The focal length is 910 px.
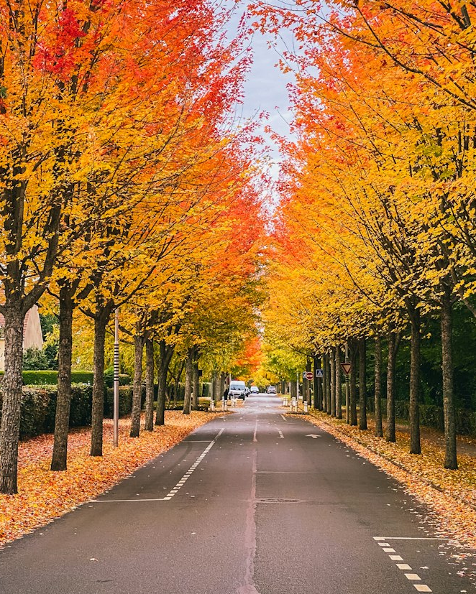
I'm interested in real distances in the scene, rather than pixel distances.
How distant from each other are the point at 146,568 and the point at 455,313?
77.5 ft

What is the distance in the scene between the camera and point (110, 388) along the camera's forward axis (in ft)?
159

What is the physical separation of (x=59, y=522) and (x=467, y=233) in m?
8.77

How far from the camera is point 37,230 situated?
17417 mm

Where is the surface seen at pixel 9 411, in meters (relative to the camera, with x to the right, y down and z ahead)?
(-4.26, 2.14, 17.13)

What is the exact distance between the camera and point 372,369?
55471mm

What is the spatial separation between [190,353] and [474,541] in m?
44.2

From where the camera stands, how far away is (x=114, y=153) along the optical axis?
18.3 metres

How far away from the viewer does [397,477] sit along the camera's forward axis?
863 inches

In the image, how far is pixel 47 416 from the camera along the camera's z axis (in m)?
33.7

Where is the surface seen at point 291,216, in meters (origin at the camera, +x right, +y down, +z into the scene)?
(1.98, -2.97, 33.39)

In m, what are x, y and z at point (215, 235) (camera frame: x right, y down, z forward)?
(-0.71, -1.91, 28.32)

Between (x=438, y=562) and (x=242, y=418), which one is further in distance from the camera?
(x=242, y=418)

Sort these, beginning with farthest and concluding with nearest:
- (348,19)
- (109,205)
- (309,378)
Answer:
(309,378), (109,205), (348,19)

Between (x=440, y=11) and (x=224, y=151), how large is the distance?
1138 centimetres

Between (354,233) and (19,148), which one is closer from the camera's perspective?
(19,148)

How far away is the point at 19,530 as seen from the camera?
13.6 metres

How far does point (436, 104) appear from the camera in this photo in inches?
537

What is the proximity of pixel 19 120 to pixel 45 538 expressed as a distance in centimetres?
663

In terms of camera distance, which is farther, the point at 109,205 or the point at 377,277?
the point at 377,277

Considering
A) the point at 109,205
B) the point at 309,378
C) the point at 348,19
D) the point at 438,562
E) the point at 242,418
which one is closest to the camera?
the point at 438,562

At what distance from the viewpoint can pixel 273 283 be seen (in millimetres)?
49346

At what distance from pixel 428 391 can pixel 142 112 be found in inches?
1338
